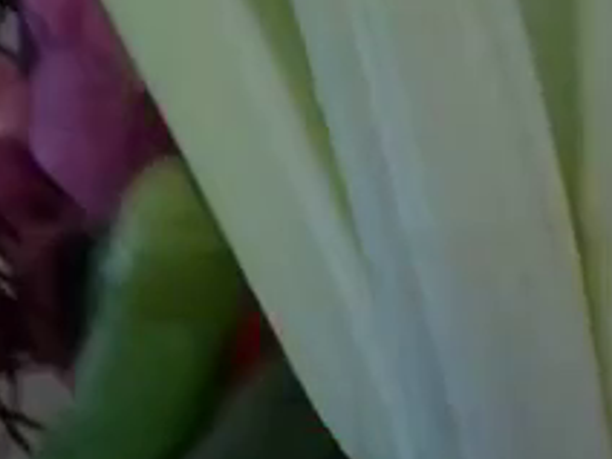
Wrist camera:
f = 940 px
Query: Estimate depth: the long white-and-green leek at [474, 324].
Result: 76 mm.
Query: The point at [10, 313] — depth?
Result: 279 mm.
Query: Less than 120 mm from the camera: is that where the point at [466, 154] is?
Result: Yep.
